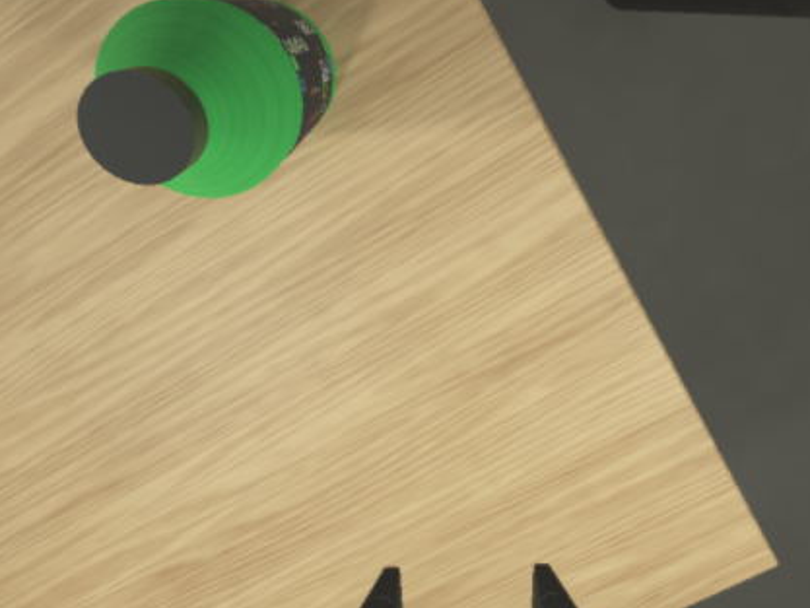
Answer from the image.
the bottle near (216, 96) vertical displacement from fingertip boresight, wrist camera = Up: 7 centimetres.
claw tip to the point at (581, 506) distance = 37 centimetres.
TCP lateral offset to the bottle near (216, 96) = Left: 7 centimetres.
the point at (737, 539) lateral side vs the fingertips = Right.
